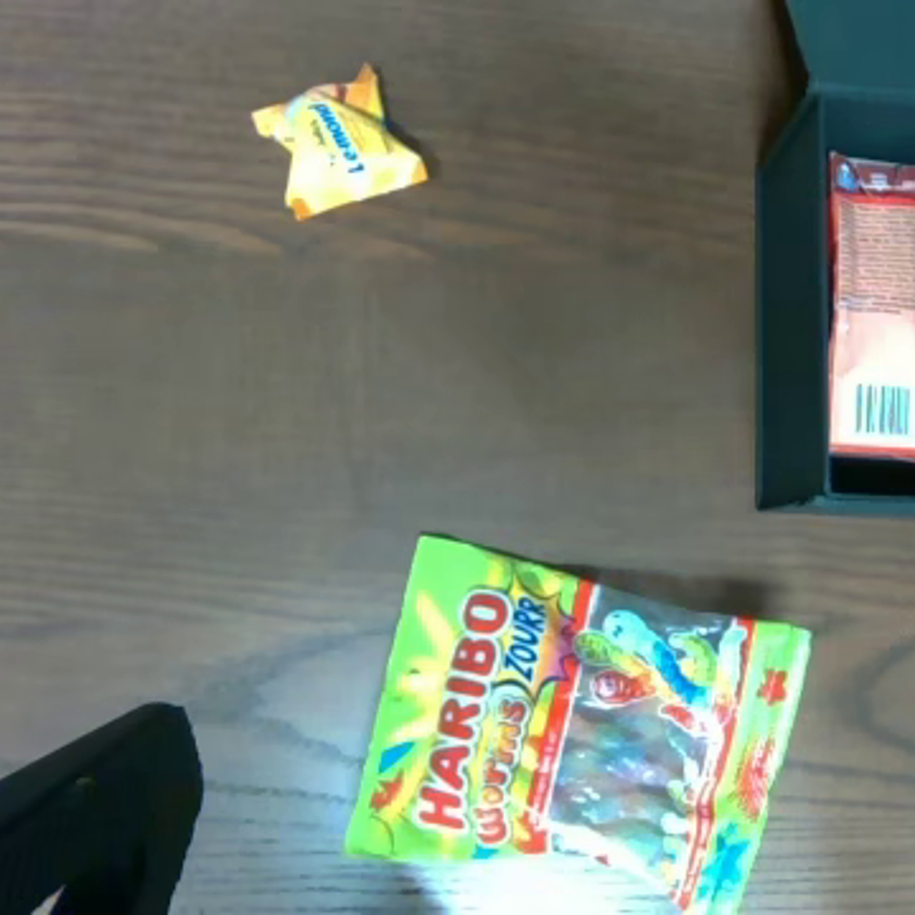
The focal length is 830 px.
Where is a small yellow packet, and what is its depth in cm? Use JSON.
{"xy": [357, 163], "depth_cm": 38.0}
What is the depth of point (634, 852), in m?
0.355
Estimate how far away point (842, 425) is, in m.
0.374
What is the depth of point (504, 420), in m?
0.409
